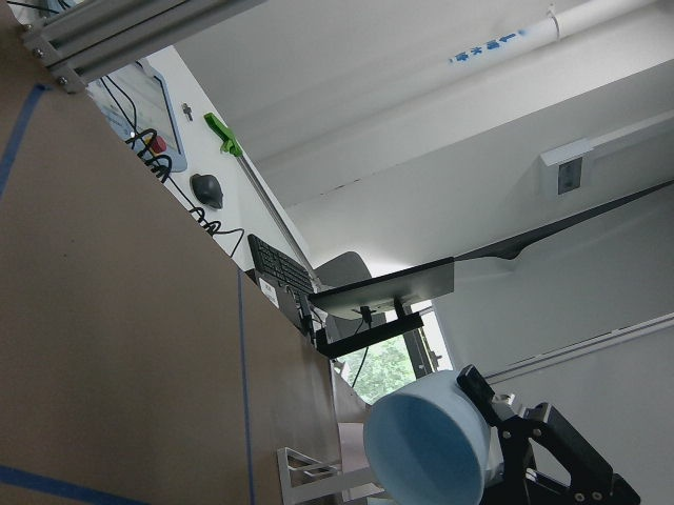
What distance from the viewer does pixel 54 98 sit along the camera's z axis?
48.5 cm

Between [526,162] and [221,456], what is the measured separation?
7.760 feet

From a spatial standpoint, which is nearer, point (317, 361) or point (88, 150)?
point (88, 150)

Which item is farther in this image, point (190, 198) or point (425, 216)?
point (425, 216)

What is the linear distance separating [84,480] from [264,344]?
44.3 cm

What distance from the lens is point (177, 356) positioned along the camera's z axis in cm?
54.0

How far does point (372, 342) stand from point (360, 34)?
6.244 feet

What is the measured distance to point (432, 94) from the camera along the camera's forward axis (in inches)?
98.67

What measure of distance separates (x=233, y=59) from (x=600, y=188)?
215.6 centimetres

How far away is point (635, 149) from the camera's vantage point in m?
2.594

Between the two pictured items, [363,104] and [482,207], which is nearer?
[363,104]

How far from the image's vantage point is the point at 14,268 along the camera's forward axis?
1.209 ft

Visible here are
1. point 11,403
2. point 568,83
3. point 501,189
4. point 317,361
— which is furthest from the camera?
point 501,189

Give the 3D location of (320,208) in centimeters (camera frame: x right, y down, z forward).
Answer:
(-8.6, -23.9, 251.1)

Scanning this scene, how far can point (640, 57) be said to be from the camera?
2.231 m

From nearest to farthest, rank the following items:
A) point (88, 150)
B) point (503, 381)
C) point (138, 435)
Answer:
point (138, 435) < point (88, 150) < point (503, 381)

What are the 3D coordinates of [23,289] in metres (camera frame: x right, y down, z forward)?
(-0.238, 0.026, 0.370)

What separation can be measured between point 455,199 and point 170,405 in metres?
2.336

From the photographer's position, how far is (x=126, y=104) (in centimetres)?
79.9

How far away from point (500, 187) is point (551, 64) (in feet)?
2.102

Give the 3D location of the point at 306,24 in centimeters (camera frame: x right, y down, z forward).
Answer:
(-15.4, -116.3, 246.5)

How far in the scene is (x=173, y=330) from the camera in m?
0.552

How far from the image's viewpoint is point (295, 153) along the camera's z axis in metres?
2.621
